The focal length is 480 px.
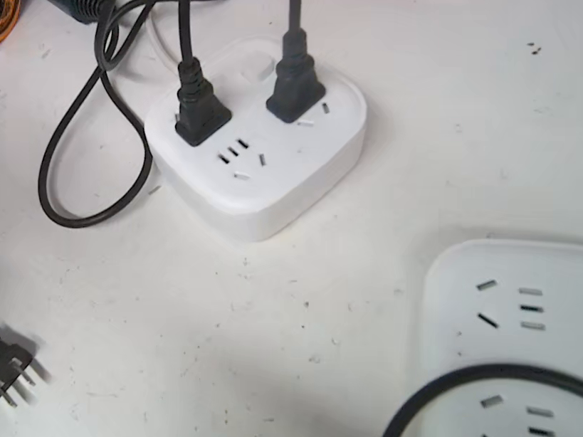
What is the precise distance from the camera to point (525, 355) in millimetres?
197

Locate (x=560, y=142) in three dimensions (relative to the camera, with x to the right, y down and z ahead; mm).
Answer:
(125, -34, 282)

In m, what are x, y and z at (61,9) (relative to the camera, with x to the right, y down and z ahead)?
(-0.182, -0.157, 0.357)

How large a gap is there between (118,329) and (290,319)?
0.086m

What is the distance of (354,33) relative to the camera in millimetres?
327

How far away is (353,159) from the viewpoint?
0.267 metres

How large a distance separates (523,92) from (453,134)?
44mm

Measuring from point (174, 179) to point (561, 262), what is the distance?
167 mm

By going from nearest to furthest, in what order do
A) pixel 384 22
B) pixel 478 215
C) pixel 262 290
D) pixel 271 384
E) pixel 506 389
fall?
1. pixel 506 389
2. pixel 271 384
3. pixel 262 290
4. pixel 478 215
5. pixel 384 22

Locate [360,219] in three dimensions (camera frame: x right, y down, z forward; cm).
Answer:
(3.1, 0.1, 26.1)

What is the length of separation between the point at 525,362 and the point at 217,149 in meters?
0.151

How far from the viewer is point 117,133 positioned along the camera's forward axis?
0.961ft

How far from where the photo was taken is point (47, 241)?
10.02 inches

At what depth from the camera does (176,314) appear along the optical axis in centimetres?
23.3

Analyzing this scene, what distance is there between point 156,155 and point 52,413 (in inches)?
5.32

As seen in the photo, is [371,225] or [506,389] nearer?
[506,389]

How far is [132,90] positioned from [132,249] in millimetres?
114

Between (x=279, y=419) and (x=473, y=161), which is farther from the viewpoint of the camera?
(x=473, y=161)

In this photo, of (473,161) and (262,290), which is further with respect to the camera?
(473,161)

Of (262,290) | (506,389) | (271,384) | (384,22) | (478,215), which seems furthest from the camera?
(384,22)

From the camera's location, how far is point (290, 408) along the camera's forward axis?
214mm

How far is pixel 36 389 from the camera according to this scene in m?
0.212

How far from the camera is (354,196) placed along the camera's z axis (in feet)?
0.878
